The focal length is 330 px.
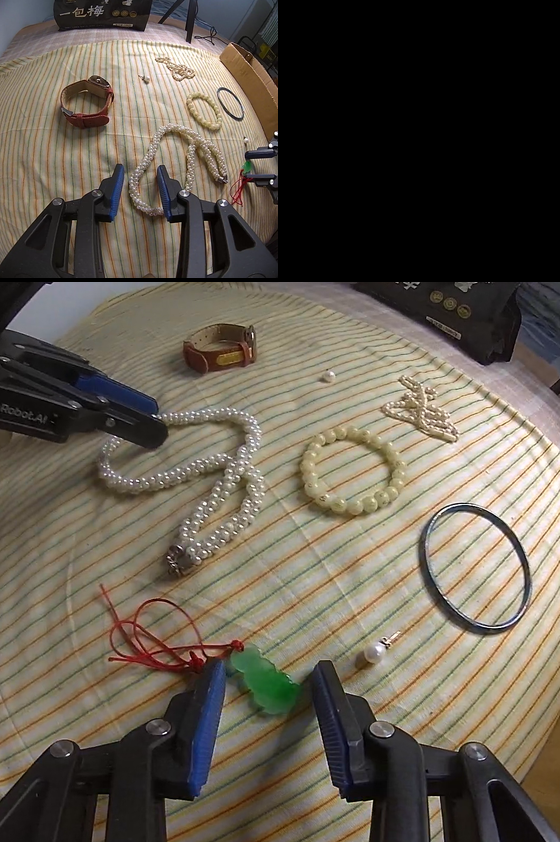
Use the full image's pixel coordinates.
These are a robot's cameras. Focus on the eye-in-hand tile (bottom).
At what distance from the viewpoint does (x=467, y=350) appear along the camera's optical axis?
0.246 m

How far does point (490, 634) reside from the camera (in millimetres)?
119

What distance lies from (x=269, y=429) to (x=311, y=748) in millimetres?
159

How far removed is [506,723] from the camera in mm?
101

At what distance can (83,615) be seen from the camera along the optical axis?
0.412 ft

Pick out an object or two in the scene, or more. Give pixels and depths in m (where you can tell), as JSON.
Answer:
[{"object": "red cord", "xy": [151, 636]}, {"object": "necklace", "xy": [198, 468]}, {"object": "green jade pendant", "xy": [264, 682], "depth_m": 0.113}]

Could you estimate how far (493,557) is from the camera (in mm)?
137

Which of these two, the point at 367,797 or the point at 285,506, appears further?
the point at 285,506

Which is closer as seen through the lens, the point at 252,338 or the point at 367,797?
the point at 367,797

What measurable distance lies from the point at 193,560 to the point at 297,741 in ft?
0.278

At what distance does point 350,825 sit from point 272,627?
8.5cm

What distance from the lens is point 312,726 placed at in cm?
10.7

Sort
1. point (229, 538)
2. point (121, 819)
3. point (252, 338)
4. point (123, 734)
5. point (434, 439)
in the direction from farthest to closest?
1. point (252, 338)
2. point (434, 439)
3. point (229, 538)
4. point (123, 734)
5. point (121, 819)

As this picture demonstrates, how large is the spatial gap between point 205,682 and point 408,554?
10.0 centimetres

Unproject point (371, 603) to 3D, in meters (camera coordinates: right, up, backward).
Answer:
(0.037, -0.017, -0.127)

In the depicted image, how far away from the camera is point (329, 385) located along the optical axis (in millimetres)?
193

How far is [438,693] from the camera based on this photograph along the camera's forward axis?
0.360 ft

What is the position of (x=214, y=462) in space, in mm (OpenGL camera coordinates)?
(-33, 52, -159)
